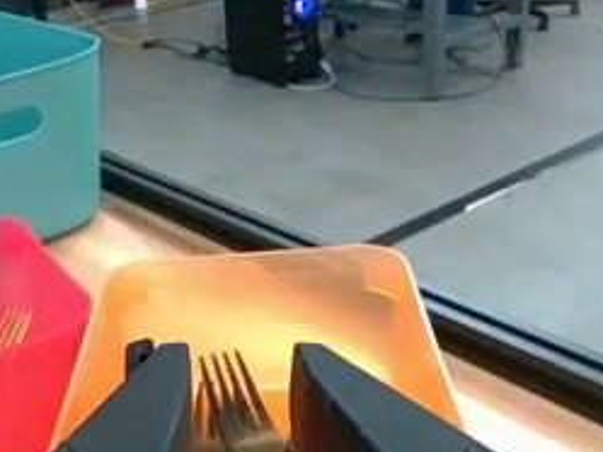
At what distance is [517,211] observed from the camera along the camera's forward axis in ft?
7.505

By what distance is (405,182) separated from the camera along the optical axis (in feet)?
8.120

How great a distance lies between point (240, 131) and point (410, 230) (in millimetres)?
928

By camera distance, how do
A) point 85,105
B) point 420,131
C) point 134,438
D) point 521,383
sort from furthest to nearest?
point 420,131, point 85,105, point 521,383, point 134,438

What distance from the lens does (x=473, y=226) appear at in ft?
7.284

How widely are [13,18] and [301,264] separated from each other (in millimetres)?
392

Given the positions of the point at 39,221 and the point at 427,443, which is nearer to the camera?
the point at 427,443

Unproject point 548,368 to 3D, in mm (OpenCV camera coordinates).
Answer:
(106, 62, 360)

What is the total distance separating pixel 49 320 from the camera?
0.364m

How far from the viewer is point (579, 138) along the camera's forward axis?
106.44 inches

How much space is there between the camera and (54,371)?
0.302m

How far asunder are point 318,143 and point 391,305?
2451 millimetres

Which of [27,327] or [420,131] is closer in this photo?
[27,327]

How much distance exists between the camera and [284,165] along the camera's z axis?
2.612m

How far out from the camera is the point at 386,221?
2.256 metres

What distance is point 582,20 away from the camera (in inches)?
152.33

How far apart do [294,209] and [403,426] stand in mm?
2247

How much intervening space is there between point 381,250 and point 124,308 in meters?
0.106

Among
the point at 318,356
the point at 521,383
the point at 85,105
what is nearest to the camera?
the point at 318,356

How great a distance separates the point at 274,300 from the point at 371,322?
0.138ft

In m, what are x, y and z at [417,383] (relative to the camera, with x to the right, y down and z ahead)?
(0.039, 0.055, 0.281)

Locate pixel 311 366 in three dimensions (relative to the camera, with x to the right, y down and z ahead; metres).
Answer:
(0.001, 0.018, 0.102)

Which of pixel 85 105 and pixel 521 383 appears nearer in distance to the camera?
pixel 521 383
